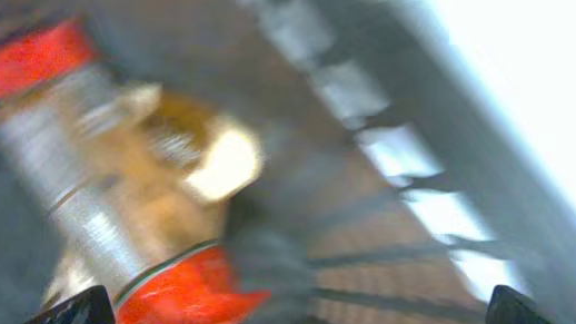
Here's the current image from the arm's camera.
the point at (1, 224) depth (from camera)	11.7 inches
the point at (399, 41) depth value	6.9 inches
the point at (1, 224) / the point at (399, 41) distance	13.0 inches
